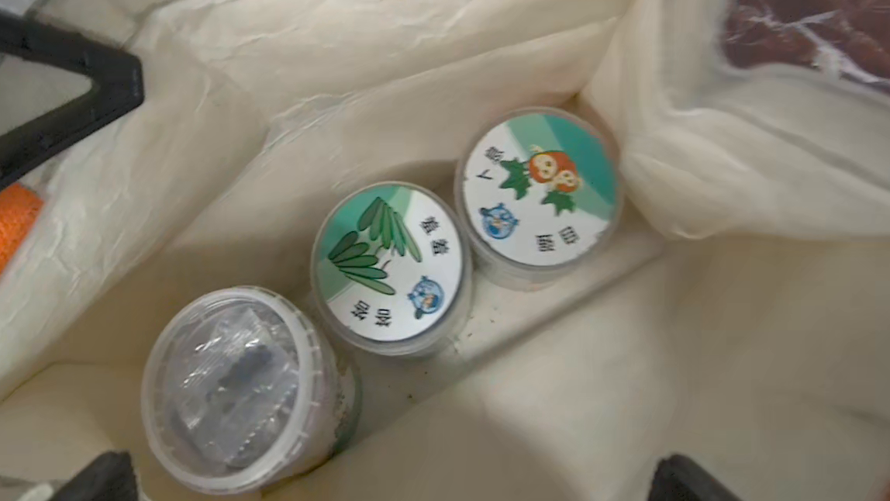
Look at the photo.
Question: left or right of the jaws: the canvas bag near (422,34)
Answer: Right.

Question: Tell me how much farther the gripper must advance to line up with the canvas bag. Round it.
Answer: 6 inches.

